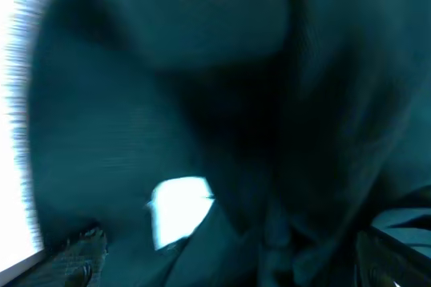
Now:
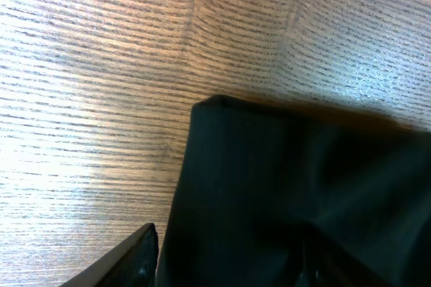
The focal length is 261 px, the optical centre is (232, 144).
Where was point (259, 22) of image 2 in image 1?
out of view
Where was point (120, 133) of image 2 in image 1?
out of view
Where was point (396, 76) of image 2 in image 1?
out of view
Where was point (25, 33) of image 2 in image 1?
out of view
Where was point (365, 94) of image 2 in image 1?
out of view
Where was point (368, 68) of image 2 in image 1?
out of view
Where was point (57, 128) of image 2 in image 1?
out of view
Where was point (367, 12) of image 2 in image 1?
out of view
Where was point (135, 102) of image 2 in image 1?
out of view
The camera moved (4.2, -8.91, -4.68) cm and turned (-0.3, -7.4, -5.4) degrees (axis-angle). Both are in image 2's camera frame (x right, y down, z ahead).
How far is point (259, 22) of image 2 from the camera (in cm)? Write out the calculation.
Match in image 1: out of view, so can't triangulate
Depth by eye ≈ 9.7 cm
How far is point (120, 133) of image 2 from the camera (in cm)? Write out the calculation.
Match in image 1: out of view, so can't triangulate
Depth by eye ≈ 10.4 cm
